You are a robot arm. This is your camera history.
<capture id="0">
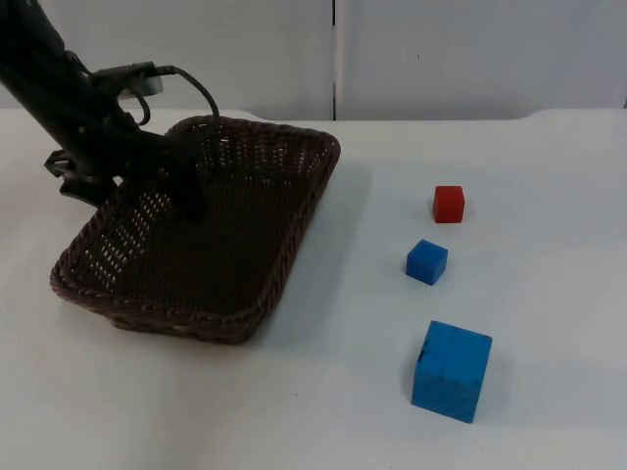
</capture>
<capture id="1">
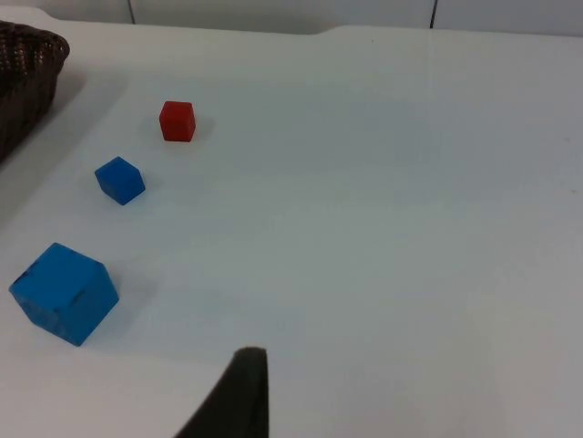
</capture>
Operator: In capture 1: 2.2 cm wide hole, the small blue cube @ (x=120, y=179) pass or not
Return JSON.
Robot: {"answer": false}
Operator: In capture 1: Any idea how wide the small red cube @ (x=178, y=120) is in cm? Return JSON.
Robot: {"answer_cm": 3.7}
